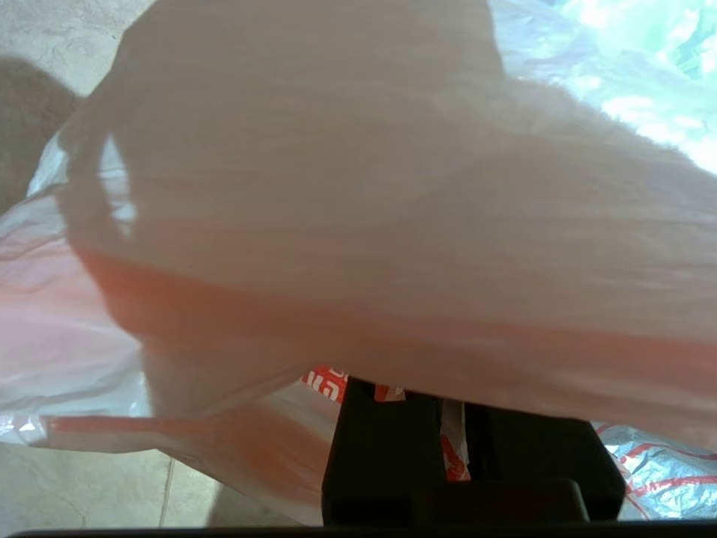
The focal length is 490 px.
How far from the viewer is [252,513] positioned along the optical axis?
47.5 centimetres

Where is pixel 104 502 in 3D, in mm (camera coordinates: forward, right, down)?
(458, -233, 215)

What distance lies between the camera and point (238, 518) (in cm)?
47.5

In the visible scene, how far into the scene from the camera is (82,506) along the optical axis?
459 millimetres

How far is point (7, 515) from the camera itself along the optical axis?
0.46m

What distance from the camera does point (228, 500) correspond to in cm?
46.8

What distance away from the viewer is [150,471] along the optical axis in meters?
0.45

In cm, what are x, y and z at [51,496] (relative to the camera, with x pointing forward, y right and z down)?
(45.3, -27.7, 20.6)

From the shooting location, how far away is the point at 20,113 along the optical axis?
350 millimetres

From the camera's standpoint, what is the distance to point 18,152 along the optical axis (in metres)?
0.36

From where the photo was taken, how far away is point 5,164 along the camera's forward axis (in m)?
0.36

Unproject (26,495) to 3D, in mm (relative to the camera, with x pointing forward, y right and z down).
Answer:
(451, -297, 203)
